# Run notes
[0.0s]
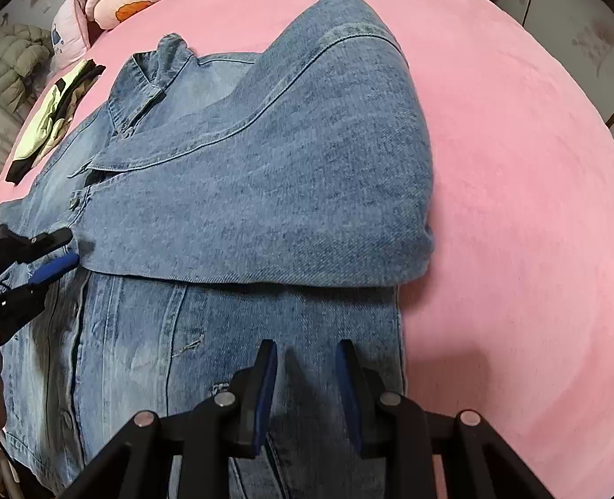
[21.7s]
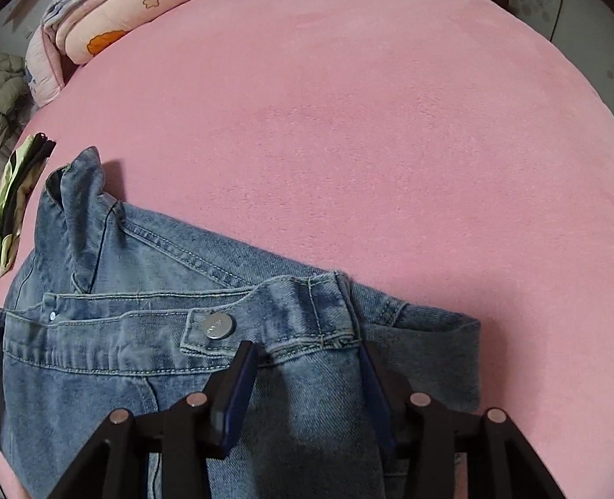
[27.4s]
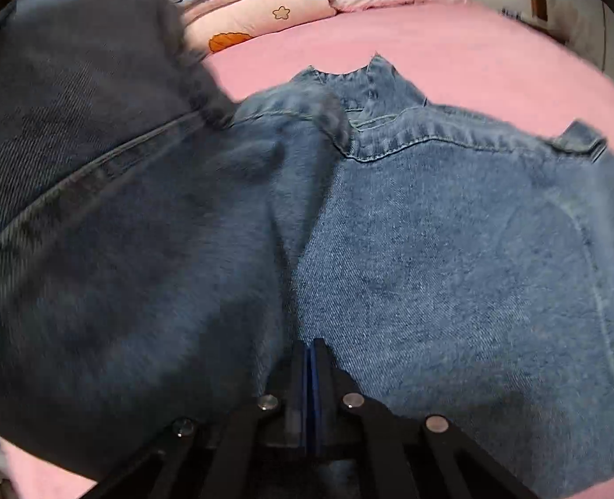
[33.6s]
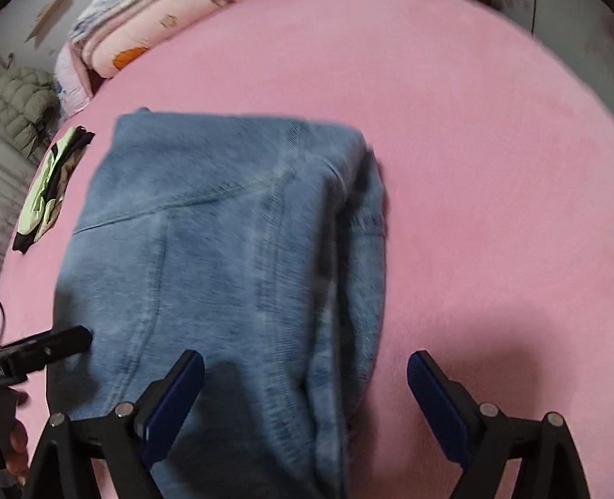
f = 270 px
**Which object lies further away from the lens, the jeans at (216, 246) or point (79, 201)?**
point (79, 201)

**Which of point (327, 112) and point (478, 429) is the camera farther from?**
point (327, 112)

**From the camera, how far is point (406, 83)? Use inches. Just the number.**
8.7

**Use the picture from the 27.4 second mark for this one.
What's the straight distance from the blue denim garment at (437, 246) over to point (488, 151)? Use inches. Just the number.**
4.3

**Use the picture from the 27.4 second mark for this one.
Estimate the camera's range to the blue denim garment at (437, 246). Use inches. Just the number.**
5.6

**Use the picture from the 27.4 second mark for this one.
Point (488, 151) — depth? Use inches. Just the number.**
6.7

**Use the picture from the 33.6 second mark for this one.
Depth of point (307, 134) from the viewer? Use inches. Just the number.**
6.4

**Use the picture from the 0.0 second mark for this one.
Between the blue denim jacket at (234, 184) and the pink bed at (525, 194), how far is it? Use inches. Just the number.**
8.7

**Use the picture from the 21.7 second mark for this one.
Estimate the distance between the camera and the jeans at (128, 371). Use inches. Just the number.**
4.7

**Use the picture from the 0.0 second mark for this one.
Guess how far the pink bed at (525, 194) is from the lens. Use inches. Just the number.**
6.3

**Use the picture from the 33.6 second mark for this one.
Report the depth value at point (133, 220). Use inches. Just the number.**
6.7

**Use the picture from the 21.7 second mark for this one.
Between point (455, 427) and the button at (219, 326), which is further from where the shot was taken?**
button at (219, 326)

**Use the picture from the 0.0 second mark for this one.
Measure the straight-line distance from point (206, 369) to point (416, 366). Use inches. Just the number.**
5.1

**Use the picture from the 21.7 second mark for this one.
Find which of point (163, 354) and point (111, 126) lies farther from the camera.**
point (111, 126)

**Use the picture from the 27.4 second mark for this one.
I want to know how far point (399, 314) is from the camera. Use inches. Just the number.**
5.0

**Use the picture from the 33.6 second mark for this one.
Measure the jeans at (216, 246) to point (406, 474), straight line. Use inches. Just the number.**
6.5

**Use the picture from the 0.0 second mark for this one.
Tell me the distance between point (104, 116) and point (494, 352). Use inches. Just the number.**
21.9

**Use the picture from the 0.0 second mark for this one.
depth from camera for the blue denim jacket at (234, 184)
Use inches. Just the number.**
6.7

